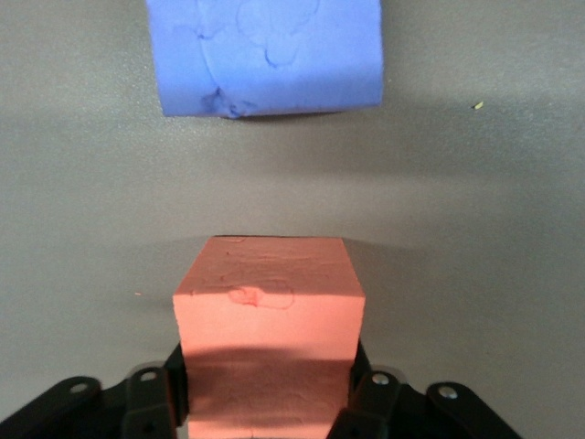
Seen from the camera, the orange block located at [268, 310] lies at a depth of 0.115 m.
Seen from the camera, the purple-blue cube located at [266, 56] lies at a depth of 0.092 m.
Seen from the camera, pixel [143, 249] lies at a depth of 0.174 m.
